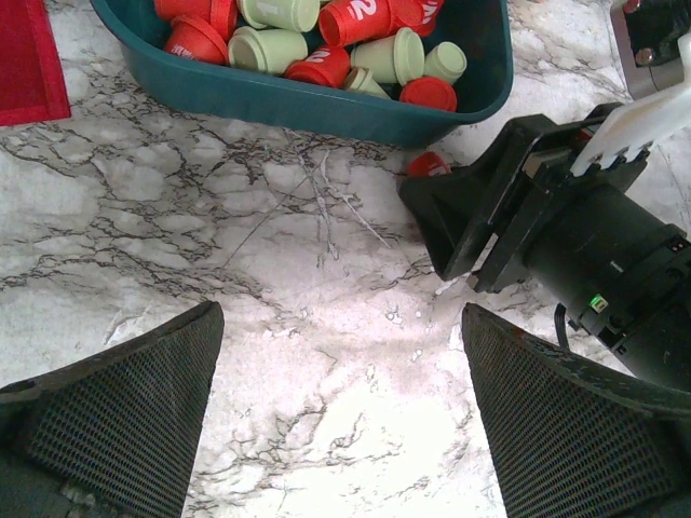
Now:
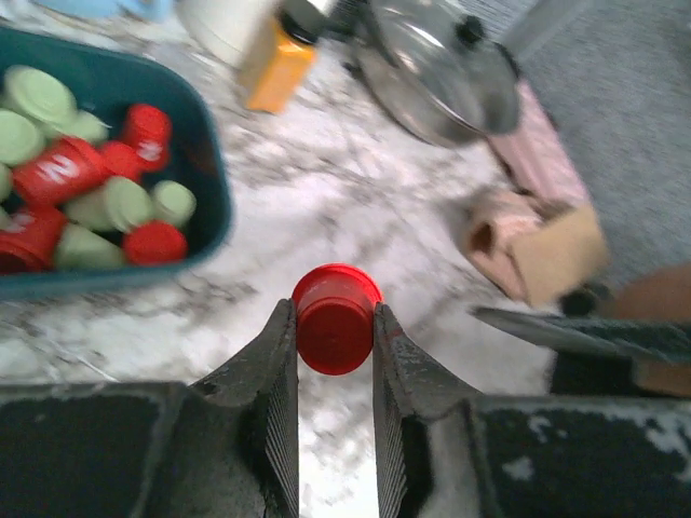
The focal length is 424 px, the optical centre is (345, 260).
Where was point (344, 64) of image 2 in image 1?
out of view
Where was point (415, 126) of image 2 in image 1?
out of view
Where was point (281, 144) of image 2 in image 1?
[539, 35]
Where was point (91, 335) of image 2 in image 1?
[352, 179]
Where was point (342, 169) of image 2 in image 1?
[599, 76]
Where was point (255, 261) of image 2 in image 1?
hidden
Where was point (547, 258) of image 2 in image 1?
out of view
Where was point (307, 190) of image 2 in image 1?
[558, 89]
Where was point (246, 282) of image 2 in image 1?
hidden
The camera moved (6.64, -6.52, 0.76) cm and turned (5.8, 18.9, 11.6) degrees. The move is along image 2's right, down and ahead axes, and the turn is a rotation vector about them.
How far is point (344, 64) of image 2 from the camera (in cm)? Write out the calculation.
Match in image 1: out of view, so can't triangulate
Depth ≈ 54.8 cm
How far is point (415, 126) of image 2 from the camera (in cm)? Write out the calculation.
Match in image 1: out of view, so can't triangulate
Depth ≈ 53.8 cm
